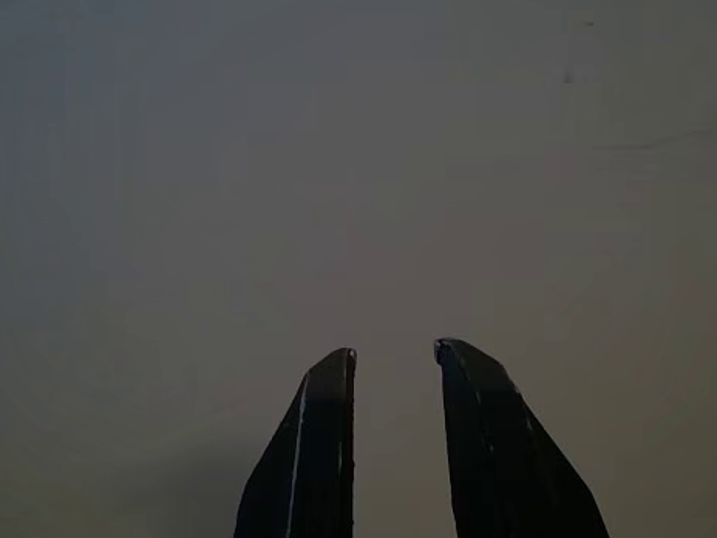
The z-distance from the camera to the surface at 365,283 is 10 in.
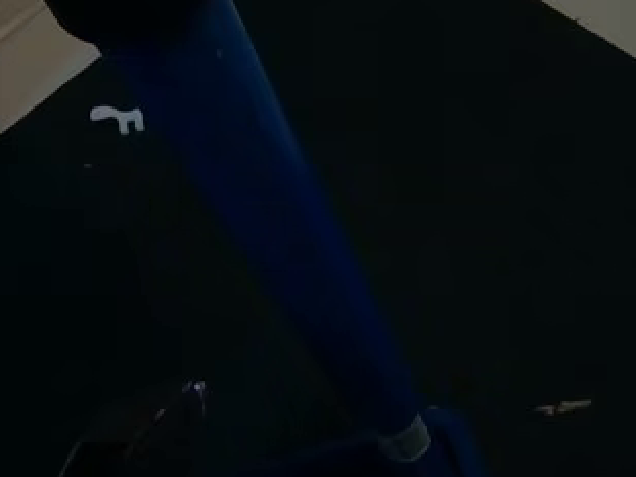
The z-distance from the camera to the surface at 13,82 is 41 in.
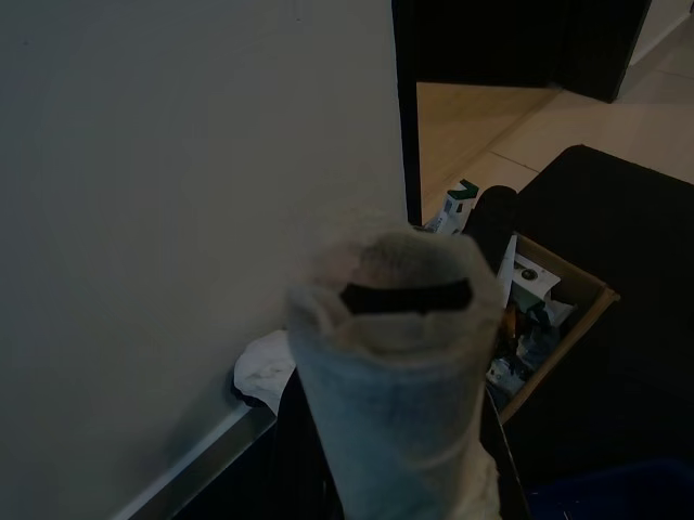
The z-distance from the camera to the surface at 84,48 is 11 in.
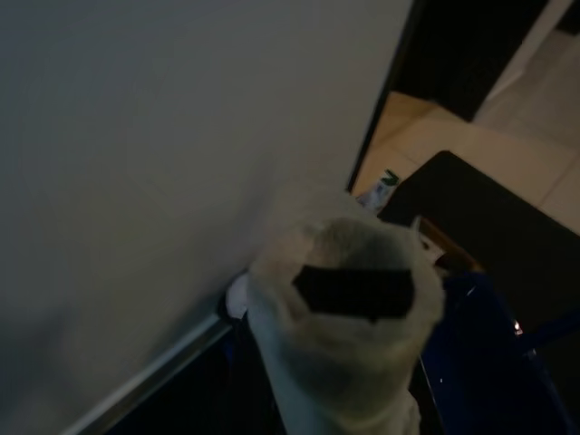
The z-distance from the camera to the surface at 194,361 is 29 in.
